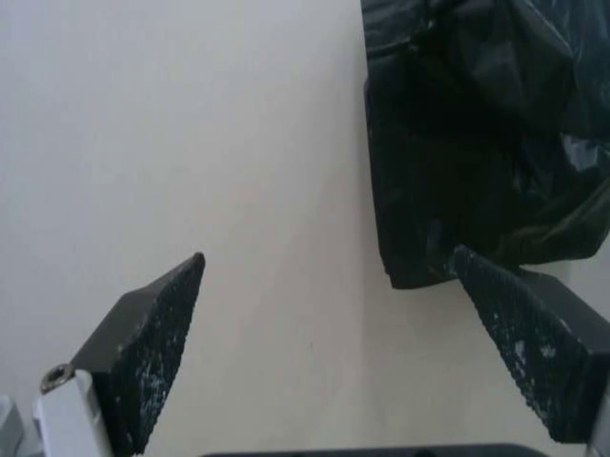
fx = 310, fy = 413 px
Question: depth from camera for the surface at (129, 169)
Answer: 420 mm.

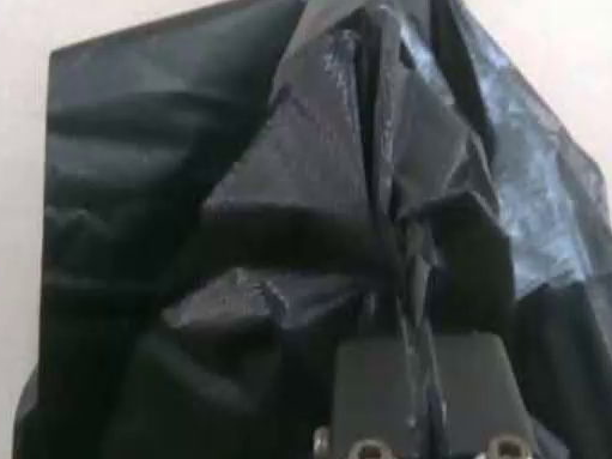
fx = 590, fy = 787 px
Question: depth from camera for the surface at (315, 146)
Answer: 155 mm.

